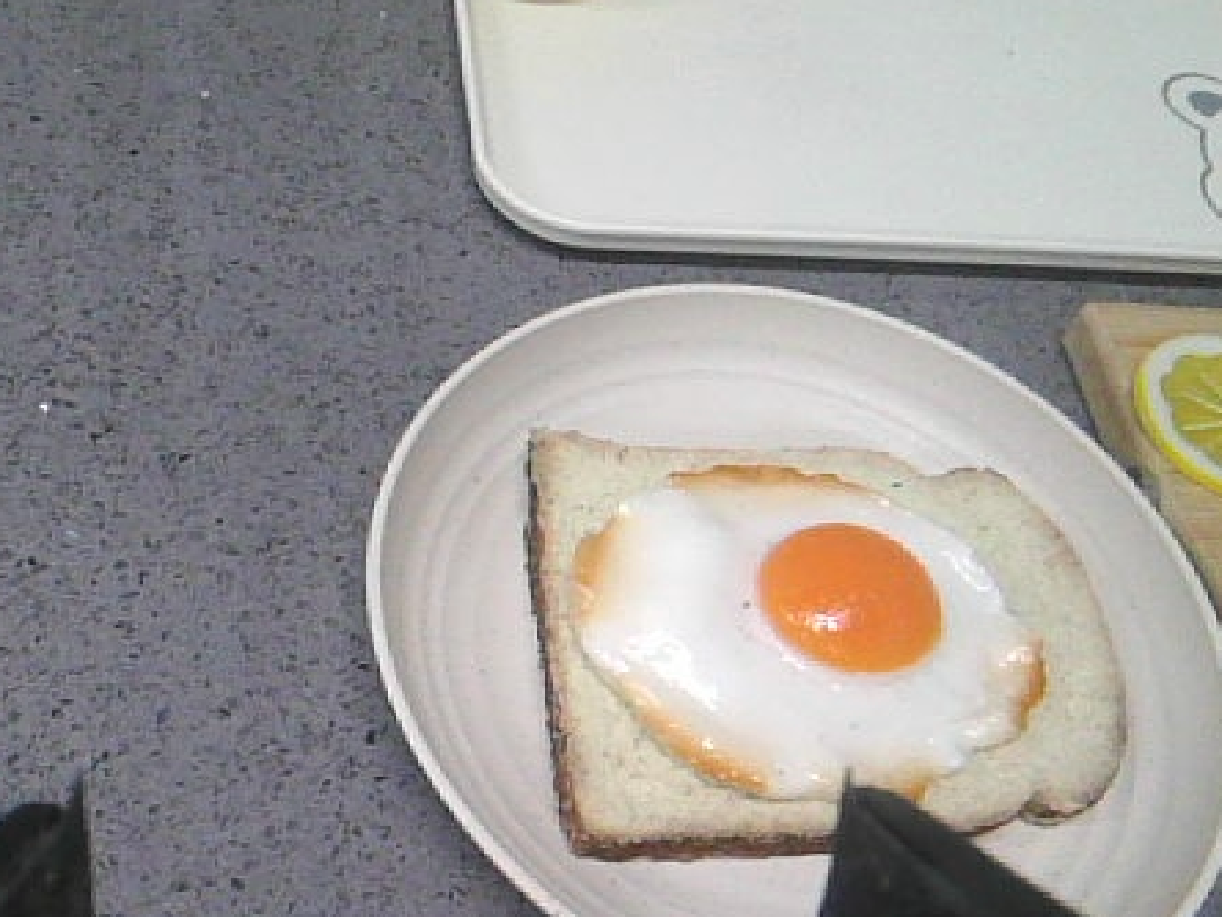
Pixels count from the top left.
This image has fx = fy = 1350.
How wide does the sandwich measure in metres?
0.135 m.
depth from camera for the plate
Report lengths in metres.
0.317 m.
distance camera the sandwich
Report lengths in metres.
0.298 m.
